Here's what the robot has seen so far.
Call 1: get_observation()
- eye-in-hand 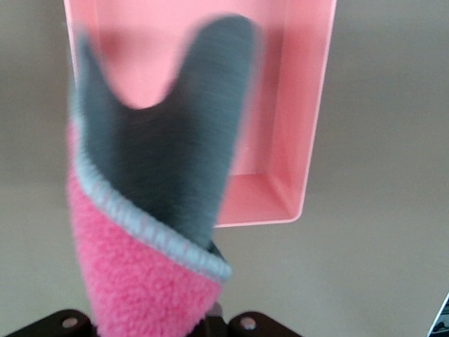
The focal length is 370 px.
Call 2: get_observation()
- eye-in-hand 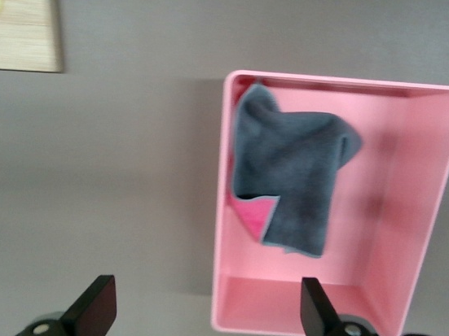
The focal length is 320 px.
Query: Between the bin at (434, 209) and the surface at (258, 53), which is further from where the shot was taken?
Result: surface at (258, 53)
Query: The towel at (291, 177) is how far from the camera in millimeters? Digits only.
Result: 421
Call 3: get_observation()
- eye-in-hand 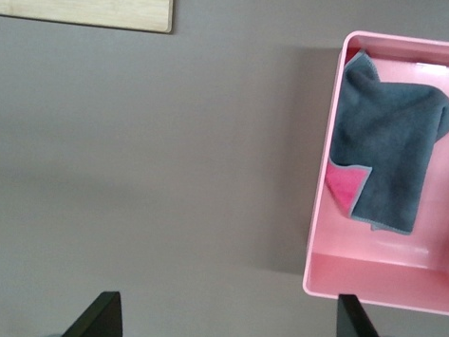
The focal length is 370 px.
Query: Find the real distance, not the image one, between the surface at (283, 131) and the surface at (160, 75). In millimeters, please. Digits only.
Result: 189
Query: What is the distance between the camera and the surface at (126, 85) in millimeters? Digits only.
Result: 534
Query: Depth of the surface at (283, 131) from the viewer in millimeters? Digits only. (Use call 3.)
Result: 514
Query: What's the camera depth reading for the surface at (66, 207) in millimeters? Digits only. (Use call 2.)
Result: 471
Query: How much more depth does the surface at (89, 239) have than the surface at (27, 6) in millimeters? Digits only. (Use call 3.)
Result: 85
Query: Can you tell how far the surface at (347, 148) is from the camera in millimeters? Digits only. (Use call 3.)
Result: 497
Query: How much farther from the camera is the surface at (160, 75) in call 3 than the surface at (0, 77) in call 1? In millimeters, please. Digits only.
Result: 120
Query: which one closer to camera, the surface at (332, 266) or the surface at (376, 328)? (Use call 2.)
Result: surface at (376, 328)
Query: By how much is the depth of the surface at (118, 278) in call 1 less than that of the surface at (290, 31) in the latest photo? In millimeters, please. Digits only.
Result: 383
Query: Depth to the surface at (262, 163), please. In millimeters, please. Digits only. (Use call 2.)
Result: 428
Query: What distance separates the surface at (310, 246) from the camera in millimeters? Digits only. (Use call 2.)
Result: 448
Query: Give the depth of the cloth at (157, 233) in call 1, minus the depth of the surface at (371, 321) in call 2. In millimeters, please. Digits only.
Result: -318
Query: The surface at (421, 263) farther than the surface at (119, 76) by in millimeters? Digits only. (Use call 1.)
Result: 268
